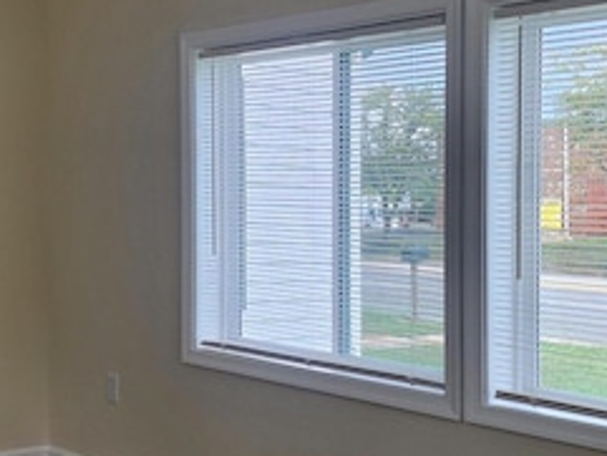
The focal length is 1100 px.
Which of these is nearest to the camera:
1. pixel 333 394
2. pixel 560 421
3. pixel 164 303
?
pixel 560 421

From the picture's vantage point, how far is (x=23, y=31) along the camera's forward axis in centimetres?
488

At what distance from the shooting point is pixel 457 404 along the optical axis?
3.20m

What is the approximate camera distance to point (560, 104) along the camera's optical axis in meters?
3.02

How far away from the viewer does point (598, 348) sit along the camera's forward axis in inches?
116

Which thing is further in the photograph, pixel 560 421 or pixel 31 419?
pixel 31 419

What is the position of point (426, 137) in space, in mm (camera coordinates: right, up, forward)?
(378, 278, 3396)

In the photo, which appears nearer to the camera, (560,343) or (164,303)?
(560,343)

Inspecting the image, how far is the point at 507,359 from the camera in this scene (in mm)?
3135

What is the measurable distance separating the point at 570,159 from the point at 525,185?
15 cm

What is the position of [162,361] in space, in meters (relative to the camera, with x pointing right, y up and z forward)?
(-0.56, -0.53, 4.33)

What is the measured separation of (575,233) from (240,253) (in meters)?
1.50

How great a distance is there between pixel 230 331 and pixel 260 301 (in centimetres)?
19

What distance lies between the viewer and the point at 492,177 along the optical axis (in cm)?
314

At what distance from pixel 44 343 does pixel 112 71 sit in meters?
1.31

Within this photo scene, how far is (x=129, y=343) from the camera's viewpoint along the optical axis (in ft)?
14.8

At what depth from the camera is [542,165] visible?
3.06 m

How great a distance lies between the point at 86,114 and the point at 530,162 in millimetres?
2275

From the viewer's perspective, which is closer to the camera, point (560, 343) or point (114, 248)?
point (560, 343)

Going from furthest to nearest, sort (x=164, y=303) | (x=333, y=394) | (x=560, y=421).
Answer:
1. (x=164, y=303)
2. (x=333, y=394)
3. (x=560, y=421)

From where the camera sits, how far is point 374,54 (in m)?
3.55

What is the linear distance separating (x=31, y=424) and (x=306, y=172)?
1972 millimetres

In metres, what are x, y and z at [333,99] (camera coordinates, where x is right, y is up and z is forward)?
(0.10, 0.43, 3.71)
